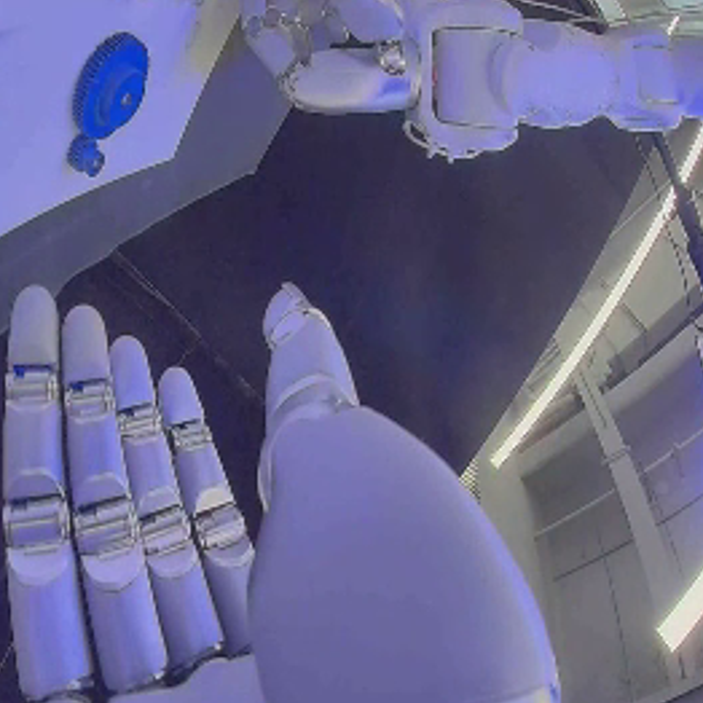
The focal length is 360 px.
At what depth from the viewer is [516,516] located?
2300 mm

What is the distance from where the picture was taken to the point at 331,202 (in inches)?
35.76

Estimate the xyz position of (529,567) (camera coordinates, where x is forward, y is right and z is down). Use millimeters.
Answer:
(2127, 1249, 1102)

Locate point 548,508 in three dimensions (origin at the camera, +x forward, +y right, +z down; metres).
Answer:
(2.490, 1.553, 0.895)

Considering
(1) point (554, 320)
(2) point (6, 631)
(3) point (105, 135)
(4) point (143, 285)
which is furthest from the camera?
(1) point (554, 320)

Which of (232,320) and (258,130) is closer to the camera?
(258,130)

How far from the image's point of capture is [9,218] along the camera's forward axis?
0.542ft

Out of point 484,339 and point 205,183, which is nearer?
point 205,183

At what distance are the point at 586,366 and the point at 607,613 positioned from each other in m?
1.374

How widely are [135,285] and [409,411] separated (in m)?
0.880

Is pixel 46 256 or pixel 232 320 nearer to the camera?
pixel 46 256

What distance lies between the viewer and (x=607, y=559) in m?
1.922

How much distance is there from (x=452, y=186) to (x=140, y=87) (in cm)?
85.0

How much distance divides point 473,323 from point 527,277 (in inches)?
7.96

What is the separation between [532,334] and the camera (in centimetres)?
112.4

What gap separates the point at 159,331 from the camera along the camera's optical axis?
2.721 ft

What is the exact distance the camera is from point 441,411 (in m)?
1.205

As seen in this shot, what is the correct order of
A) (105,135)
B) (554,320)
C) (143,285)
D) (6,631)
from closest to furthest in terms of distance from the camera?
(105,135), (6,631), (143,285), (554,320)

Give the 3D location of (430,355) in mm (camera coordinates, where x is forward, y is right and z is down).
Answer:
(1119, 244, 7)

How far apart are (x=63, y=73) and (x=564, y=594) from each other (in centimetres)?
286.1

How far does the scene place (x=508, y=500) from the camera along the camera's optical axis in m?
2.323

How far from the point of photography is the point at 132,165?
0.976 feet

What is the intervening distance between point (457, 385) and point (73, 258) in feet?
3.576
